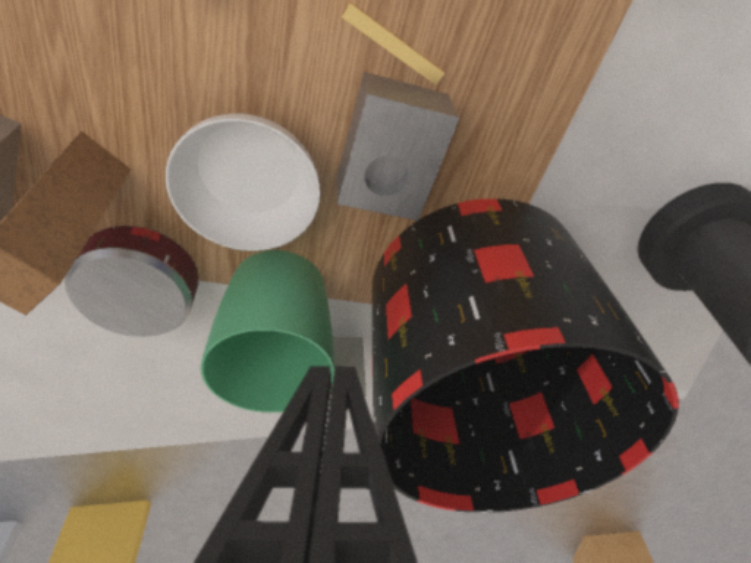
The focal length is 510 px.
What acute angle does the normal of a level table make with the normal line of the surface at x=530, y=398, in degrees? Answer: 87 deg.
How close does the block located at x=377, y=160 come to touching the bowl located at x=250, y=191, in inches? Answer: 0.4 in.
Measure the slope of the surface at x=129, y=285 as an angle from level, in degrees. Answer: 0 deg.
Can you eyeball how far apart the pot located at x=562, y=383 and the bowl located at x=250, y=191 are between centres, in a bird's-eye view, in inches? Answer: 7.9 in.
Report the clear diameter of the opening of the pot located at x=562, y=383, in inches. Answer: 7.0 in.
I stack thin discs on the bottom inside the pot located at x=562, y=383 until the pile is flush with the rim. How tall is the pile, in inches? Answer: 5.7 in.
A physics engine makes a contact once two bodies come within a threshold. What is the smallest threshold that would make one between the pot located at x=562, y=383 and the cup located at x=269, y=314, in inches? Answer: 1.0 in.
